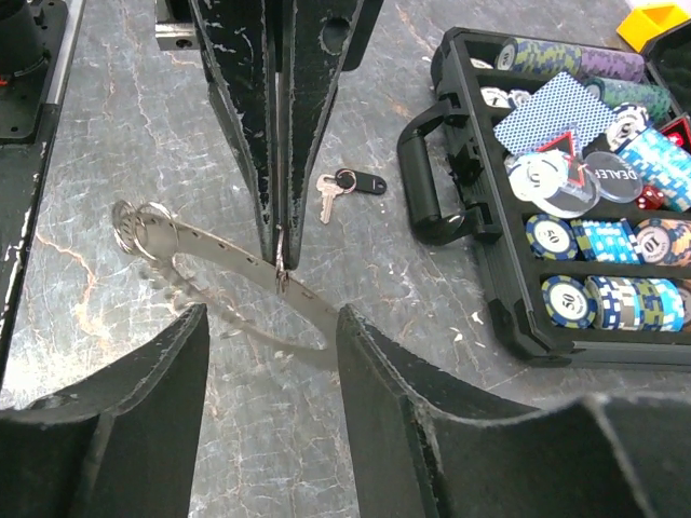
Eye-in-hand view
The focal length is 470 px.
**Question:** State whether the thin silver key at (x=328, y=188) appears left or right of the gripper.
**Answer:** Right.

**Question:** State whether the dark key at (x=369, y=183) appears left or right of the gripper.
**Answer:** Right.

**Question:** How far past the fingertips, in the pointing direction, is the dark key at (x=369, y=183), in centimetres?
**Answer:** 23.9 cm.

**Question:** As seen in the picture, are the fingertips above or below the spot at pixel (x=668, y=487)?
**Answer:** Above.

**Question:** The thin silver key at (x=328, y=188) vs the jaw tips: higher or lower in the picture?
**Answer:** Higher.

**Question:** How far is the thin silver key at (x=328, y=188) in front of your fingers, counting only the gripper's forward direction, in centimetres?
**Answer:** 23.3 cm.

